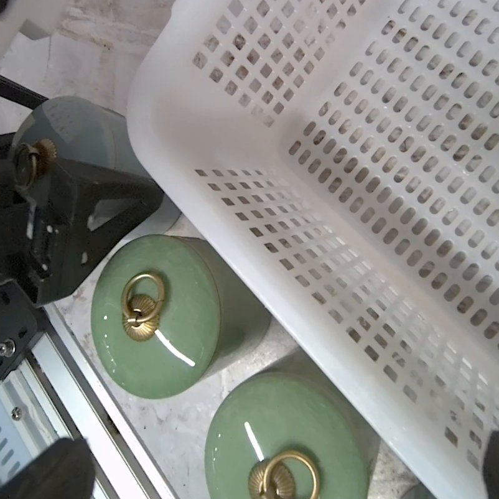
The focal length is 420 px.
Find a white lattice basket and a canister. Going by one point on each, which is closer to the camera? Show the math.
White lattice basket: pixel (492, 287), depth: about 24.3 cm
Canister: pixel (177, 313), depth: about 20.7 cm
Compare the depths: 20.7 < 24.3
Answer: canister
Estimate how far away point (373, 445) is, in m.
0.19
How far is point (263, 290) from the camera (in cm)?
17.6
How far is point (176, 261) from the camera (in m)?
0.21
